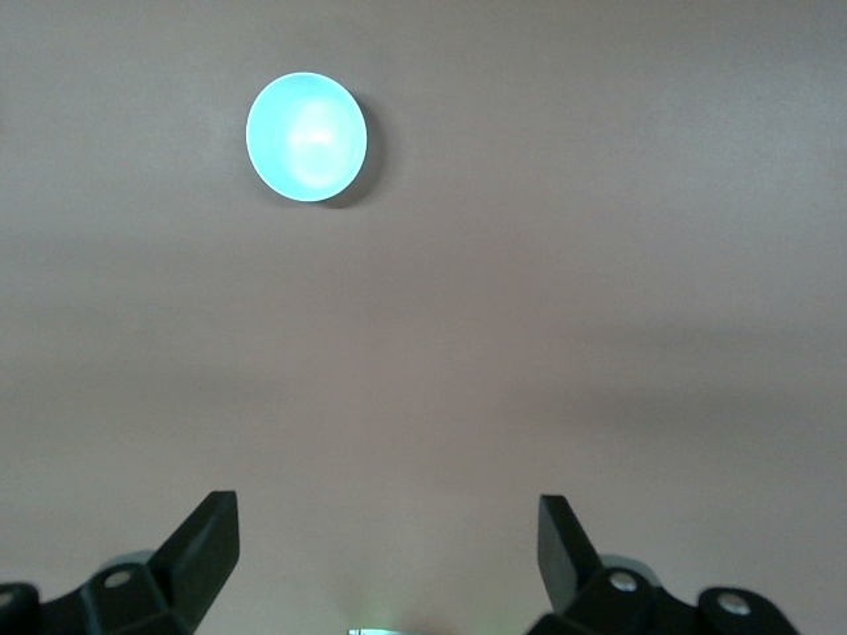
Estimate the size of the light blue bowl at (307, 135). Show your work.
Actual size ~ 12.1 cm
Edges: (306, 73), (306, 200)
Size in pixels = 200 - 73 = 127 px
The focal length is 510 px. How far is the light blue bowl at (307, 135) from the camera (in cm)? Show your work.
Distance from the camera = focal length * actual size / size in pixels = 510 * 12.1 / 127 = 48.6 cm
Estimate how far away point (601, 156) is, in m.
0.524
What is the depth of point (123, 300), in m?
0.593
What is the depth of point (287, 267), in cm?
57.2
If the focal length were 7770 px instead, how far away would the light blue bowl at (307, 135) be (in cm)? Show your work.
Distance from the camera = focal length * actual size / size in pixels = 7770 * 12.1 / 127 = 740.3 cm
